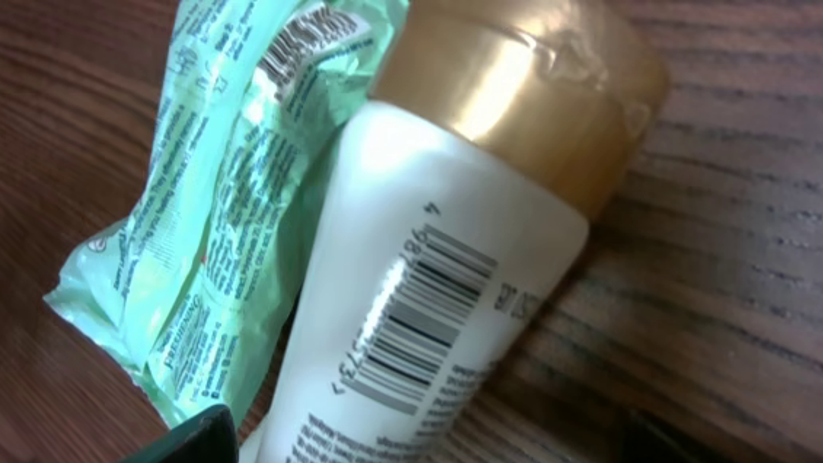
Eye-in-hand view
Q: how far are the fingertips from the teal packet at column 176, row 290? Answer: 68 millimeters.
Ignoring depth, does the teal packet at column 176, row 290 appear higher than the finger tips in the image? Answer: Yes.
